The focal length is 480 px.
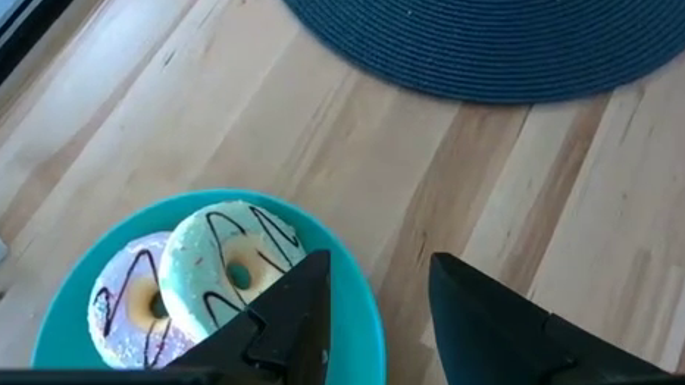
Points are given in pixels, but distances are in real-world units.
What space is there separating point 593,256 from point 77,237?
1.085ft

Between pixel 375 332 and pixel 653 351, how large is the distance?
160 millimetres

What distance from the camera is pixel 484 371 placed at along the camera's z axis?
0.077 meters

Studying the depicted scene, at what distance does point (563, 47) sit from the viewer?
33.7 cm

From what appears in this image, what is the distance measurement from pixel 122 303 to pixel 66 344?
0.045 metres

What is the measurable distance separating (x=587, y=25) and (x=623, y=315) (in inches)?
8.02

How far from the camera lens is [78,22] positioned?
0.376 meters

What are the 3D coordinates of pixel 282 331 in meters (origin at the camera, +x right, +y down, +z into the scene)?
(-0.008, 0.020, 0.067)

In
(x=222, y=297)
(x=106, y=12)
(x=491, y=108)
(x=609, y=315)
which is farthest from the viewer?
(x=106, y=12)

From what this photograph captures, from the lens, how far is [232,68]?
13.82 inches

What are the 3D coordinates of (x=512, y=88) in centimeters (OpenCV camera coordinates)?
(11.7, -7.2, 32.8)

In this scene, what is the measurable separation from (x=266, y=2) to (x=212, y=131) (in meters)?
0.115

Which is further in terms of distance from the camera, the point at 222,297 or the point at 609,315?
the point at 609,315

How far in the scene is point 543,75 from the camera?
1.082 ft

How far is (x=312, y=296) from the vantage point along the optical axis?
8.0cm

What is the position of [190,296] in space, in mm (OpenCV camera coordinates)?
(-74, 51, 232)

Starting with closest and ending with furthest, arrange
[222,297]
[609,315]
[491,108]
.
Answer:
[222,297] → [609,315] → [491,108]

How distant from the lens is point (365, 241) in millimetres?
301

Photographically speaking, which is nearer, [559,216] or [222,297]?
[222,297]

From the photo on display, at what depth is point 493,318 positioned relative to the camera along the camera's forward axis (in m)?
0.074

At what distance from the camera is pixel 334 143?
325mm

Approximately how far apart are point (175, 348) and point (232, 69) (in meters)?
0.199

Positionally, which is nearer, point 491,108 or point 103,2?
point 491,108
